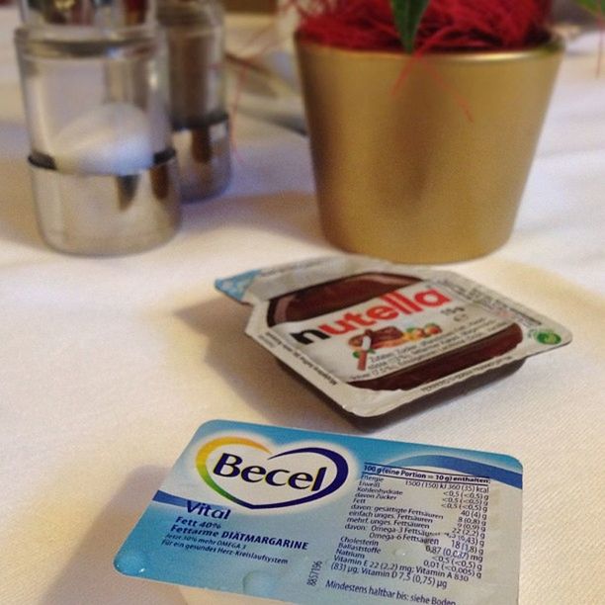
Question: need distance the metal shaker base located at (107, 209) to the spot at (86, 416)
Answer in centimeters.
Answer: About 8.6 cm.

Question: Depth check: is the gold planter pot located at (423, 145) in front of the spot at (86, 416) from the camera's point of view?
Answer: no

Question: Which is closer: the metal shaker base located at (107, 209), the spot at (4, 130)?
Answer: the metal shaker base located at (107, 209)

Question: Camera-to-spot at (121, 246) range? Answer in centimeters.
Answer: That's 35.0 cm.

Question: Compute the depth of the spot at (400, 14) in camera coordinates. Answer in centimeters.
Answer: 30.7 cm.

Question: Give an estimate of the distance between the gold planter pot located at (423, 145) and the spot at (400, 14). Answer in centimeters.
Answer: roughly 3.8 cm

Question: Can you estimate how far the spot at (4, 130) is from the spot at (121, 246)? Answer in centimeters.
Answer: Straight line: 13.7 cm.

